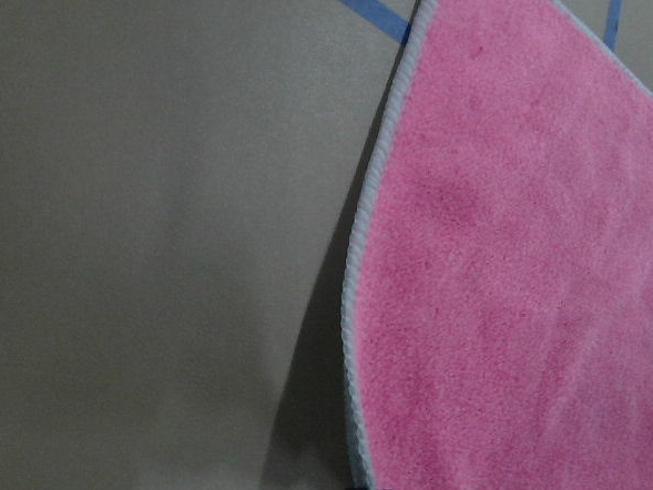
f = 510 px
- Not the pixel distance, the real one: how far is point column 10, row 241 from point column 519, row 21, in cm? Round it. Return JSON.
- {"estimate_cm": 22}
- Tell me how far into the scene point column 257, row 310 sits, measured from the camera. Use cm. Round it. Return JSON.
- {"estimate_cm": 17}
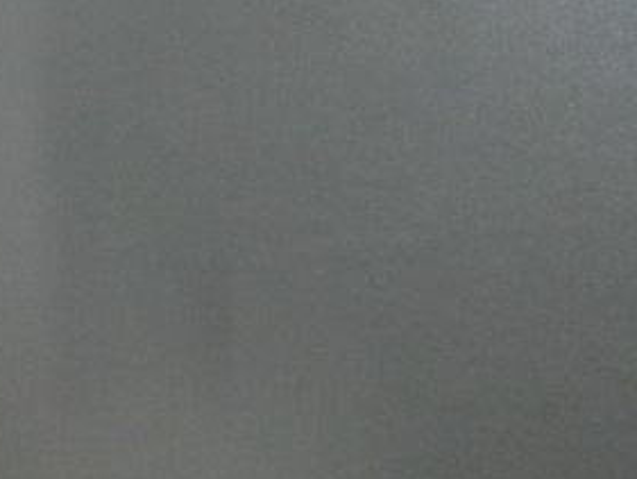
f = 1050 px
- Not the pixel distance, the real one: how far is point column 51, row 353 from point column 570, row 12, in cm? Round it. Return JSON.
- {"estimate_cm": 16}
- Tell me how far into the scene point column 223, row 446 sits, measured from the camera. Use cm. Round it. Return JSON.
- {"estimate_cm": 28}
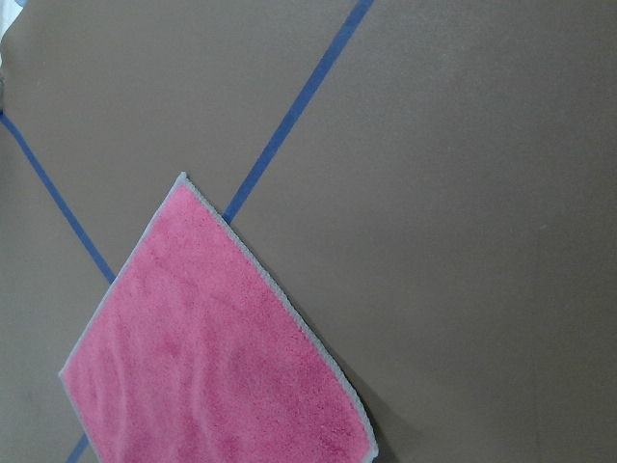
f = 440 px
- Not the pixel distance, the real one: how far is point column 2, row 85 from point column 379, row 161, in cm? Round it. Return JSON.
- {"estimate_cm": 50}
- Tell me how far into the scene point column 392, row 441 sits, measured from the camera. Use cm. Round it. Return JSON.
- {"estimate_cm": 25}
